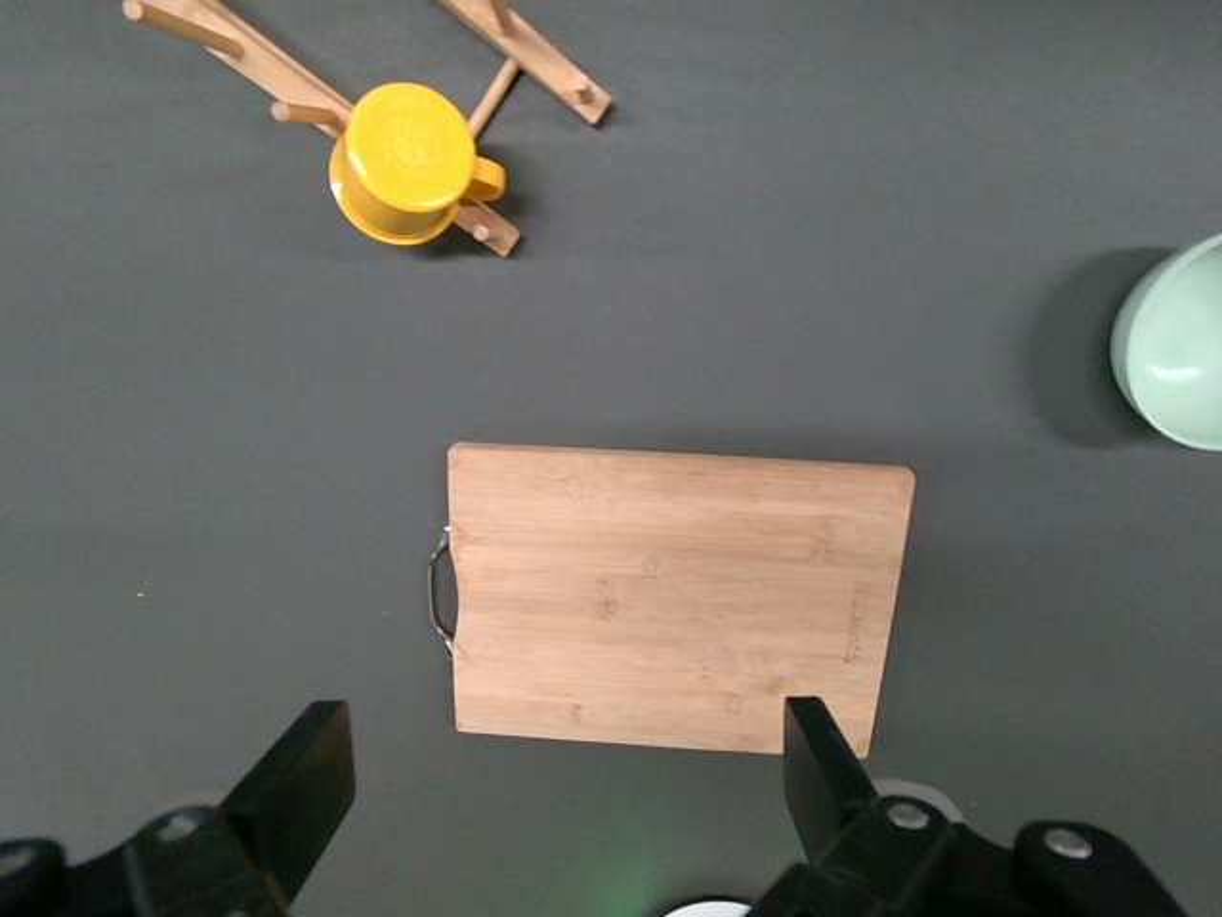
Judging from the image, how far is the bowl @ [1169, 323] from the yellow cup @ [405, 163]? 48.9 cm
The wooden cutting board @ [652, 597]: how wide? 32.5 cm
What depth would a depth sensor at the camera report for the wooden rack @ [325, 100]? 42.7 cm
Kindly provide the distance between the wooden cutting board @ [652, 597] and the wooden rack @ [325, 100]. 38.7 cm
